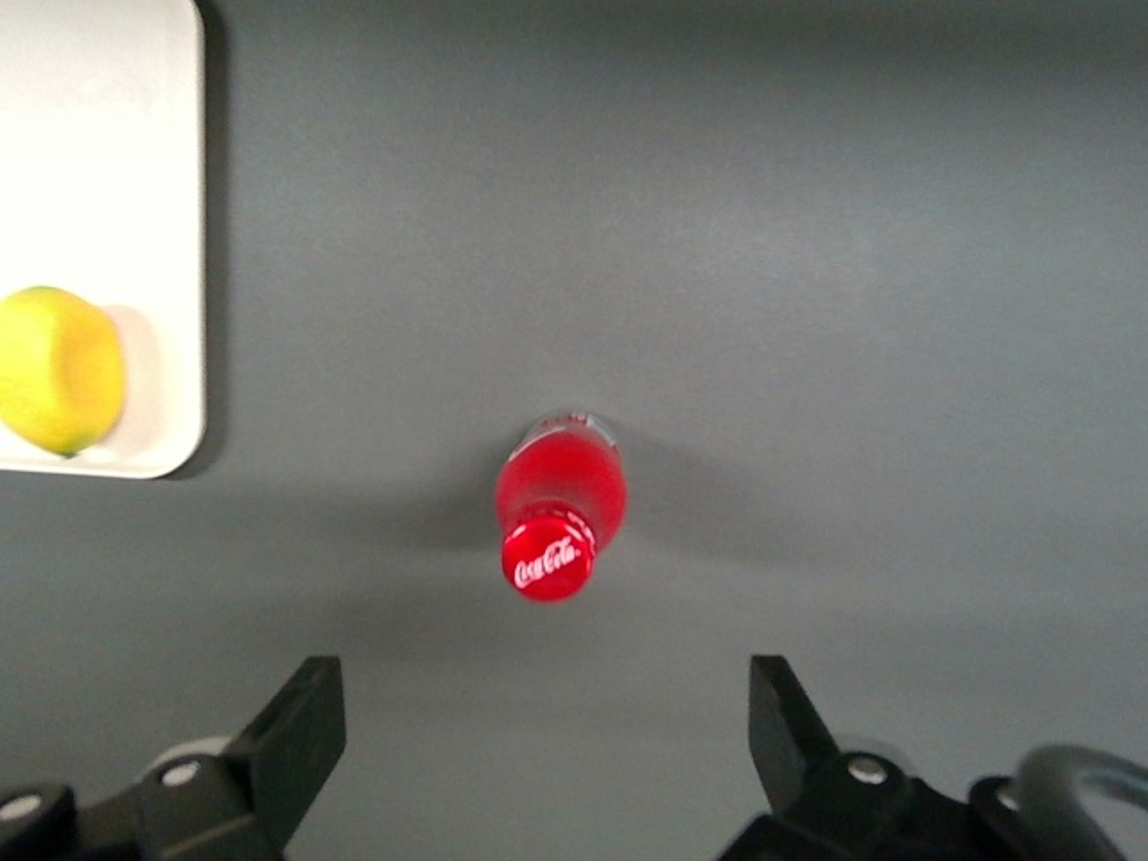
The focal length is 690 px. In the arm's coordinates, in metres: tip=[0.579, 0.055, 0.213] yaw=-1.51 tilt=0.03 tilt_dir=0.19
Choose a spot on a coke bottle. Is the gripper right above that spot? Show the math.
Coke bottle: at (564, 521)
Where the gripper would land: (550, 599)
Error right in the picture ≈ 0.004 m
Error up in the picture ≈ 0.022 m
Picture right, in the arm's axes = (cos(yaw), sin(yaw)) = (cos(-1.51), sin(-1.51)) = (0.061, -0.998)
Picture up, in the arm's axes = (-sin(yaw), cos(yaw)) = (0.998, 0.061)
Move = error right × picture right + error up × picture up = 0.004 × (0.061, -0.998) + 0.022 × (0.998, 0.061) = (0.022, -0.003) m
New position = tip + move = (0.579, 0.055) + (0.022, -0.003) = (0.601, 0.052) m
Length of the move = √(0.022² + (-0.003)²) = 0.022 m
Lined up (within 0.02 m)? 0.022 ≥ 0.02, so no
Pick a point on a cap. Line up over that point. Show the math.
Cap: at (547, 551)
Where the gripper would land: (550, 599)
Error right in the picture ≈ 0.000 m
Error up in the picture ≈ 0.014 m
Picture right, in the arm's axes = (cos(yaw), sin(yaw)) = (cos(-1.51), sin(-1.51)) = (0.061, -0.998)
Picture up, in the arm's axes = (-sin(yaw), cos(yaw)) = (0.998, 0.061)
Move = error right × picture right + error up × picture up = 0.000 × (0.061, -0.998) + 0.014 × (0.998, 0.061) = (0.014, 0.001) m
New position = tip + move = (0.579, 0.055) + (0.014, 0.001) = (0.593, 0.056) m
Length of the move = √(0.014² + 0.001²) = 0.014 m
Already lined up (within 0.02 m)? 0.014 < 0.02, so yes
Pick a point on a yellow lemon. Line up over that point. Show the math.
Yellow lemon: at (61, 354)
Where the gripper would land: (550, 599)
Error right in the picture ≈ -0.236 m
Error up in the picture ≈ 0.077 m
Picture right, in the arm's axes = (cos(yaw), sin(yaw)) = (cos(-1.51), sin(-1.51)) = (0.061, -0.998)
Picture up, in the arm's axes = (-sin(yaw), cos(yaw)) = (0.998, 0.061)
Move = error right × picture right + error up × picture up = -0.236 × (0.061, -0.998) + 0.077 × (0.998, 0.061) = (0.062, 0.240) m
New position = tip + move = (0.579, 0.055) + (0.062, 0.240) = (0.641, 0.295) m
Length of the move = √(0.062² + 0.240²) = 0.248 m
Already lined up (within 0.02 m)? 0.248 ≥ 0.02, so no
